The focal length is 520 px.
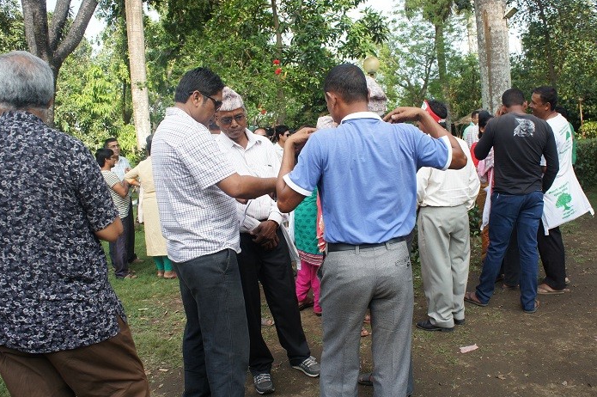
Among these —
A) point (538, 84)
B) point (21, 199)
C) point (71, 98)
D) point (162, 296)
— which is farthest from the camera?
point (71, 98)

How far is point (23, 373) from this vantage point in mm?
2320

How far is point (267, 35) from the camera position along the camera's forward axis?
33.2 feet

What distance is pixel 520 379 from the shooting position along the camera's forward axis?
375cm

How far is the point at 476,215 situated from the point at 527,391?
347 cm

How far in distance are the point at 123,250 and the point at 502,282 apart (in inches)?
200

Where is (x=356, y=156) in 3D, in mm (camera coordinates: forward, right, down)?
(2512, 280, -200)

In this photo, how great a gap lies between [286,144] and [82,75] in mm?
29283

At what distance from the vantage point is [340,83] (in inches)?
103

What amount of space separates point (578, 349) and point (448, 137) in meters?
2.47

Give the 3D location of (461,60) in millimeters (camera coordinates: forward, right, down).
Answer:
(27079, 8430, -7121)

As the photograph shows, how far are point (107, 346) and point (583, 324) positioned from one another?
13.6 ft

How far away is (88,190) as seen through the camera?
7.35ft

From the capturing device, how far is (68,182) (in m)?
2.19

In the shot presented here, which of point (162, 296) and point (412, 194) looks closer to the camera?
point (412, 194)

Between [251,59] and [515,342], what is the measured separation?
7.10 meters

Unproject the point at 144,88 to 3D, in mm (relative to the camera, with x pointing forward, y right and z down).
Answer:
(13448, -3946, -2833)

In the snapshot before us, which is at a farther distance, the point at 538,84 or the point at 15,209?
the point at 538,84

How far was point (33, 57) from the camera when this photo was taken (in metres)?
2.29

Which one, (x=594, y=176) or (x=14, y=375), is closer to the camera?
(x=14, y=375)

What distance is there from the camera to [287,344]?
3.92m

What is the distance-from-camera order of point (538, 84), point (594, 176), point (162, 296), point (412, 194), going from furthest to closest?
point (538, 84) > point (594, 176) > point (162, 296) > point (412, 194)

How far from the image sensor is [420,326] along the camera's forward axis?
15.6 ft
